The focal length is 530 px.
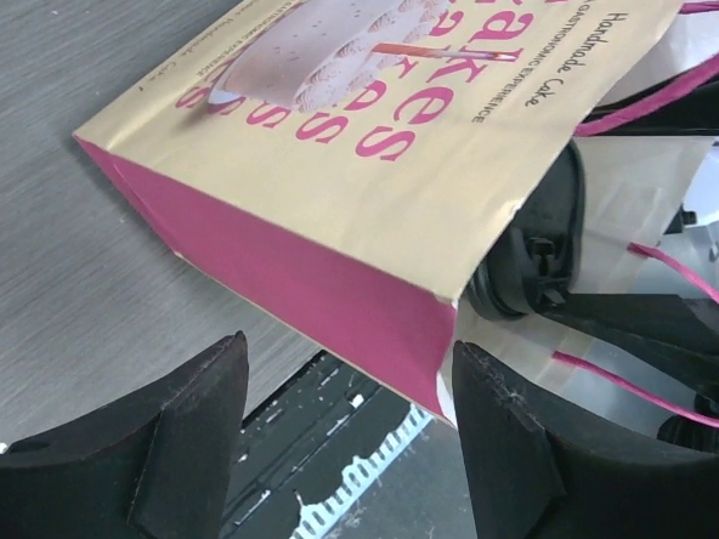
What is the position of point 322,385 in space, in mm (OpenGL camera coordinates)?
(-32, -99, -446)

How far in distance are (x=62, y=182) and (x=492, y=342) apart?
0.29m

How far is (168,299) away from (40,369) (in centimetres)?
9.2

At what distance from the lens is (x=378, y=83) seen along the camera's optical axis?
0.20m

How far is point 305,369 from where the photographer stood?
1.445 ft

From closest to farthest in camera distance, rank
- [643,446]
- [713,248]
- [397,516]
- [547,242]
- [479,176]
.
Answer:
[643,446], [479,176], [547,242], [397,516], [713,248]

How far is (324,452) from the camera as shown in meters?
0.45

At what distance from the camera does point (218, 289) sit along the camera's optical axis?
39.8cm

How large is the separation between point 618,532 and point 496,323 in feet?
0.63

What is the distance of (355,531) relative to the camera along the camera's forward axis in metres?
0.47

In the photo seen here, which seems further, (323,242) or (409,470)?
(409,470)

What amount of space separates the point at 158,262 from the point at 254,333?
3.59 inches

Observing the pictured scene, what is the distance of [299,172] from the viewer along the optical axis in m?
0.18

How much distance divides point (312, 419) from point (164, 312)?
15.4cm

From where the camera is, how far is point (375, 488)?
0.47 meters

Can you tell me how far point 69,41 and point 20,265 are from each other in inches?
5.86

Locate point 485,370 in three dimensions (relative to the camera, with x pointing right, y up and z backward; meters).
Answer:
(0.027, -0.021, -0.110)

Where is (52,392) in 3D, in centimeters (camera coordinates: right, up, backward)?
(-20.4, -8.2, -34.4)

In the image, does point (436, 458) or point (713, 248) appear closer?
point (436, 458)

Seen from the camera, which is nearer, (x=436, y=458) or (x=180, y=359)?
(x=180, y=359)

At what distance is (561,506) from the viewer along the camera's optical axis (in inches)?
2.68

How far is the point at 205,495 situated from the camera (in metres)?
0.10

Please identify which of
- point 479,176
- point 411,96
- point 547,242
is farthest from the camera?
point 547,242
